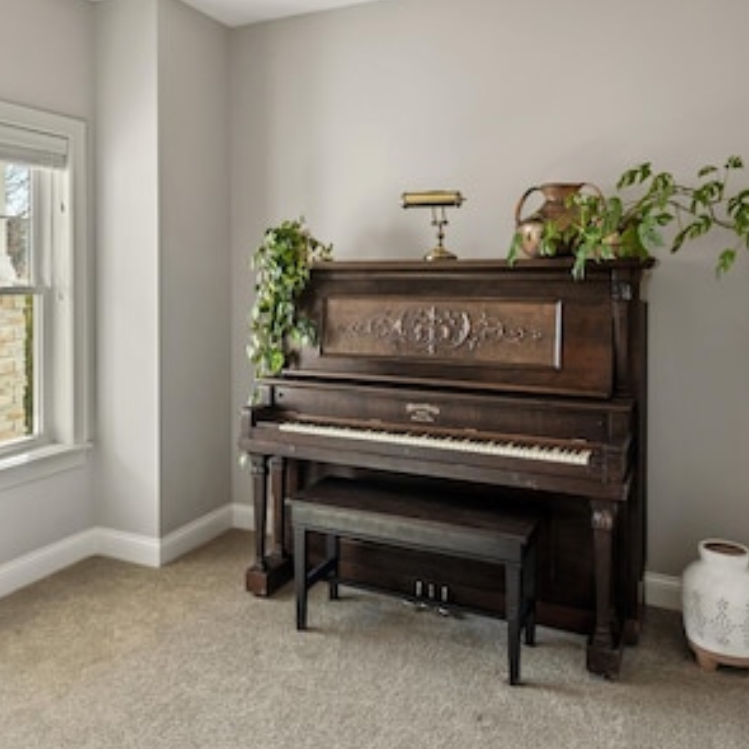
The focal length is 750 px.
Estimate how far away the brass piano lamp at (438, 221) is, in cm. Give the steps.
Opposite edges: (432, 189), (432, 261)
Physical span ≈ 29.9 cm
Span in the image = 261 - 189 = 72 px
Distance = focal length · physical span / span in the image = 750 · 29.9 / 72 = 311.5 cm
